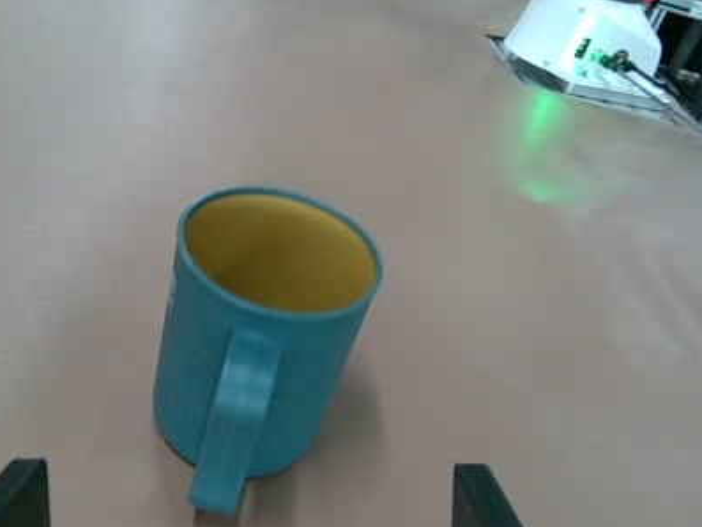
> Tell me the distance from the viewpoint to the cup.
0.307 metres from the camera.
> Any idea how wide the cup is?
Best guess: 0.072 metres.
> how long the cup in real life
Somewhere around 0.120 metres.
